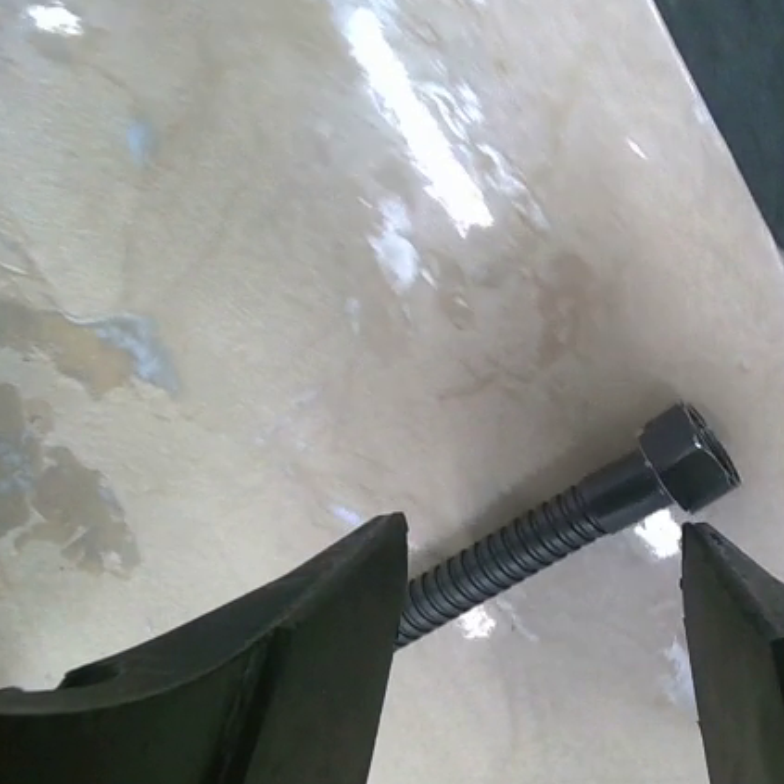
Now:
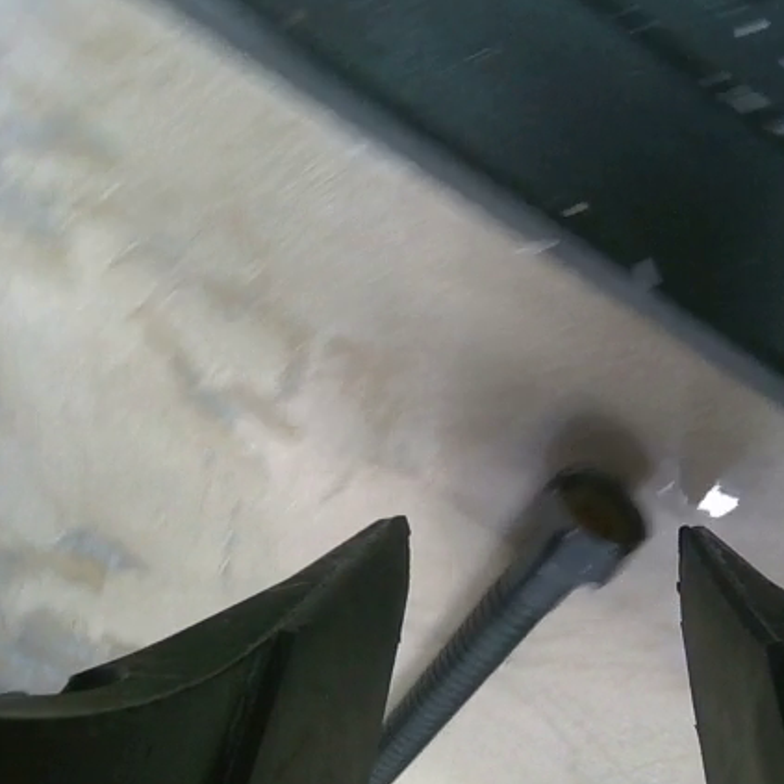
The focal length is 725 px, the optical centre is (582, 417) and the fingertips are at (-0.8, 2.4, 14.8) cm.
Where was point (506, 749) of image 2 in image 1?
[443, 725]
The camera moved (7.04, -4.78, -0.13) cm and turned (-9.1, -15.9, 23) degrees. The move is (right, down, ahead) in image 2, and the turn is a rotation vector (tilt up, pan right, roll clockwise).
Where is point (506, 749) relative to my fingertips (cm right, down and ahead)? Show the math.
In image 1: (443, 725)
Lens distortion: small
With the camera's turn undone = (443, 725) rotated by (9.1, 15.9, -23) degrees = (746, 589)
Shift in x = 746 - 506 = 240 px
Pixels from centre = 746 - 582 = 164 px
Depth = (focal length * move right - pixels from centre * move ahead) / shift = (725 * 7.04 - 164 * (-0.13)) / 240 = (5104 - (-21.32)) / 240 = 5125.32 / 240 = 21.4 cm
Right of the camera = (x - centre x) * depth / focal length = (506 - 582) * 21.4 / 725 = -2.2 cm
Down from the camera = (y - centre y) * depth / focal length = (749 - 417) * 21.4 / 725 = 9.8 cm
From the fingertips = (right, down, depth) - fingertips = (-2.2, 9.8, 21.4) - (-0.8, 2.4, 14.8) = (-1.4, 7.4, 6.6) cm
Is that point where the fingertips would close? no
